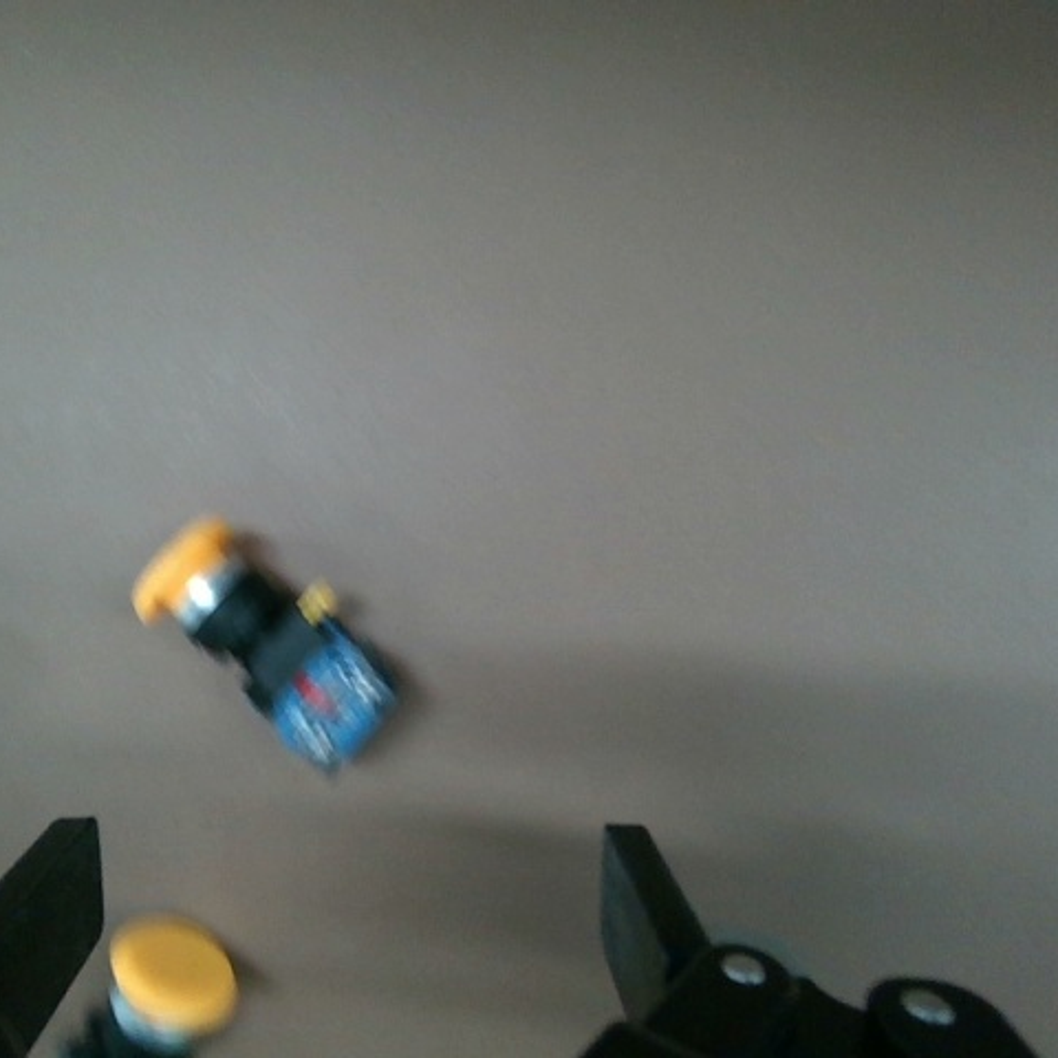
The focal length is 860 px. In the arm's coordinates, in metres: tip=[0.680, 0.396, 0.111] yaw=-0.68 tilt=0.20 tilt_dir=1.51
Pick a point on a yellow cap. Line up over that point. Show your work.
Yellow cap: at (173, 979)
Going straight down, the gripper lands at: (418, 733)
Offset right in the picture ~ -0.072 m
Offset up in the picture ~ -0.070 m
Picture right, in the arm's axes = (cos(yaw), sin(yaw)) = (cos(-0.68), sin(-0.68)) = (0.778, -0.629)
Picture up, in the arm's axes = (-sin(yaw), cos(yaw)) = (0.629, 0.778)
Move = offset right * picture right + offset up * picture up = -0.072 * (0.778, -0.629) + (-0.070) * (0.629, 0.778) = (-0.100, -0.009) m
New position = tip + move = (0.680, 0.396) + (-0.100, -0.009) = (0.580, 0.387) m
Distance to move = sqrt((-0.100)**2 + (-0.009)**2) = 0.100 m
Lined up before moving (within 0.02 m)? 0.100 >= 0.02, so no
